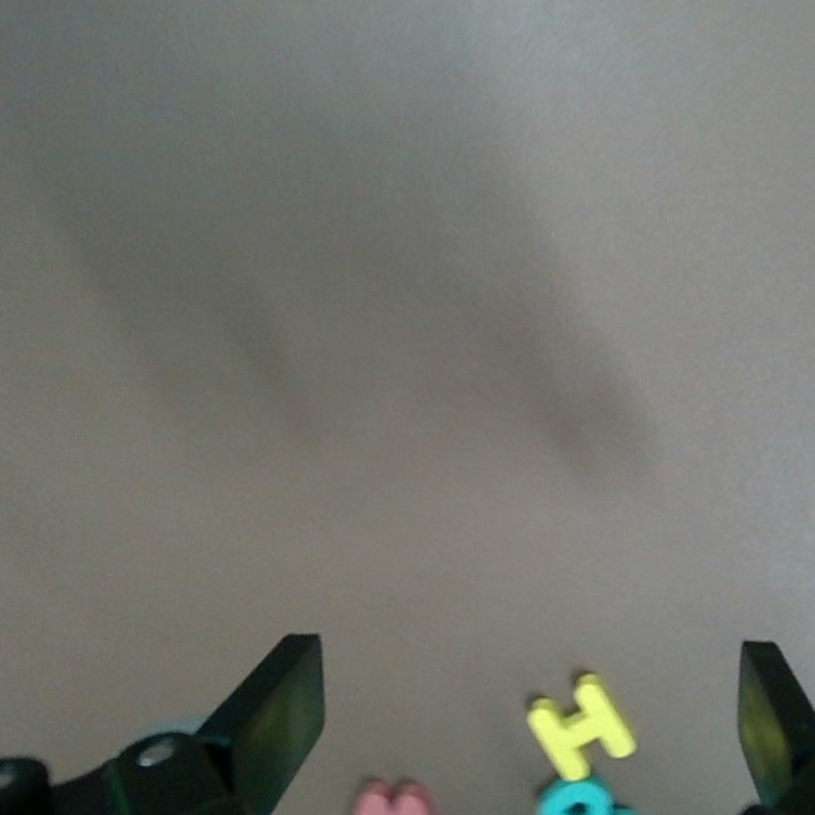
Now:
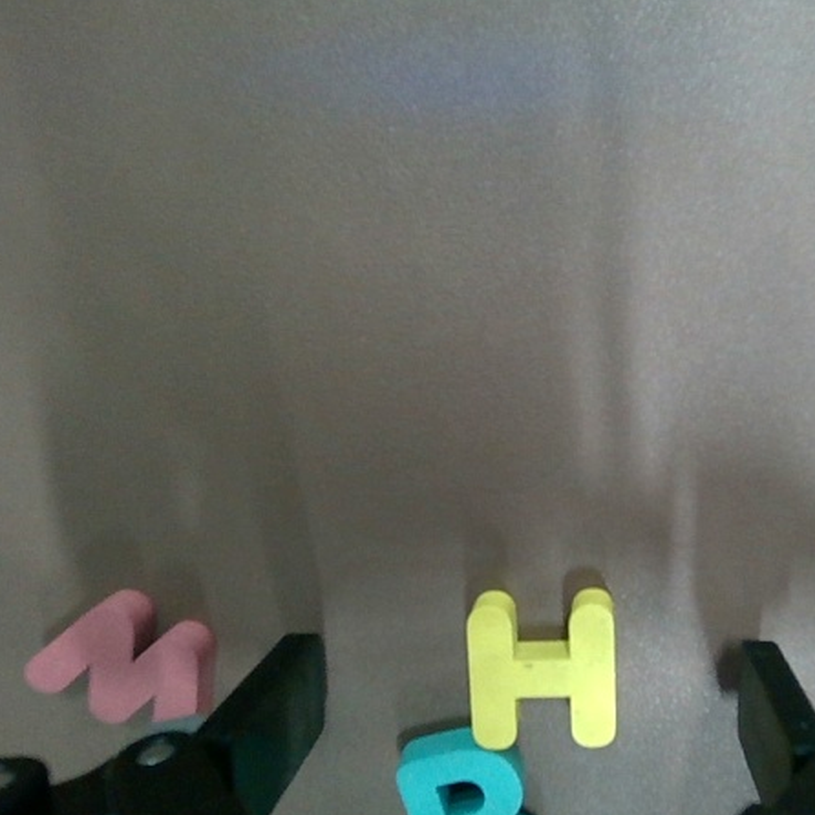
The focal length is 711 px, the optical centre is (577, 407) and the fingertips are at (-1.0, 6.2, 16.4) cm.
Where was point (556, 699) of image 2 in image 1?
[593, 742]
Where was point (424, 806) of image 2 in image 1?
out of view
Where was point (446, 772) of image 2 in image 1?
[564, 801]
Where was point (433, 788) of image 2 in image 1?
[561, 812]
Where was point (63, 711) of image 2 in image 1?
out of view
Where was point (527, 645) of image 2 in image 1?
[567, 719]
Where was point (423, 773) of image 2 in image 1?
[552, 807]
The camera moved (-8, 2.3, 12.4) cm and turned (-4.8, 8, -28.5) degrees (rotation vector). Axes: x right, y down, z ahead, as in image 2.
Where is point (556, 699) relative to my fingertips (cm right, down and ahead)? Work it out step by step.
In image 1: (593, 742)
Lens distortion: small
Without the rotation = (593, 742) rotated by (4.8, -8, 28.5) degrees = (352, 624)
Shift in x = 352 - 556 = -204 px
Pixels from centre = 352 - 577 = -225 px
Depth = (focal length * move right - pixels from centre * move ahead) / shift = (711 * (-8) - (-225) * 12.4) / (-204) = (-5688 - (-2790)) / (-204) = -2898 / (-204) = 14.2 cm
Right of the camera = (x - centre x) * depth / focal length = (556 - 577) * 14.2 / 711 = -0.4 cm
Down from the camera = (y - centre y) * depth / focal length = (699 - 407) * 14.2 / 711 = 5.8 cm
From the fingertips = (right, down, depth) - fingertips = (-0.4, 5.8, 14.2) - (-1.0, 6.2, 16.4) = (0.6, -0.4, -2.2) cm
Is that point where the fingertips would close? yes
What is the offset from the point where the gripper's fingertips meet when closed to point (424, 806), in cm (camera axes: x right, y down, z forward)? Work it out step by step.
In image 1: out of view, so can't triangulate
Estimated depth: about 14.7 cm
Right of the camera = (x - centre x) * depth / focal length = (424 - 577) * 14.7 / 711 = -3.2 cm
Down from the camera = (y - centre y) * depth / focal length = (806 - 407) * 14.7 / 711 = 8.2 cm
From the fingertips = (right, down, depth) - fingertips = (-3.2, 8.2, 14.7) - (-1.0, 6.2, 16.4) = (-2.2, 2.0, -1.7) cm
Is that point where the fingertips would close? no
